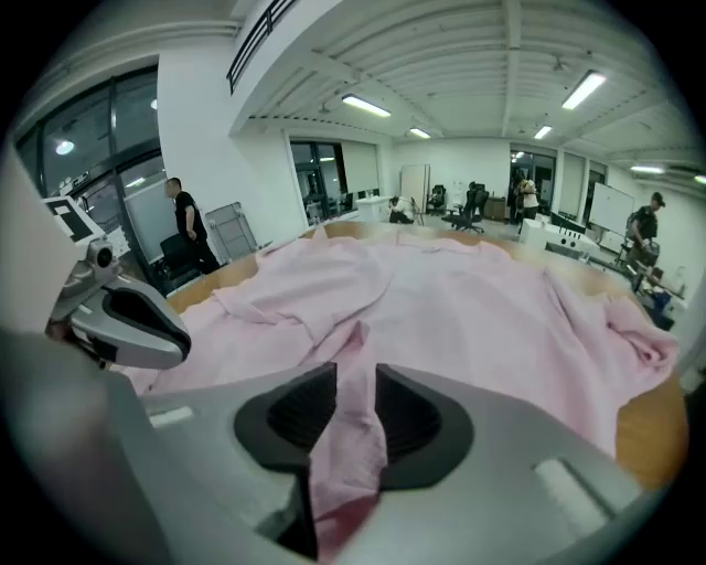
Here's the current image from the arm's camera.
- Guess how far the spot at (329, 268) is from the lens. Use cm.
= 29.5
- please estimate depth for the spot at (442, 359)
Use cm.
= 12.1
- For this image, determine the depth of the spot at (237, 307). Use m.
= 0.205
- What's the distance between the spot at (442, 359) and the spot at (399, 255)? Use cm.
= 22.7
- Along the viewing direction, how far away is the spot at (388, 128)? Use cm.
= 389.8
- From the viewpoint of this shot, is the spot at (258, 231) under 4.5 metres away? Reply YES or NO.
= YES
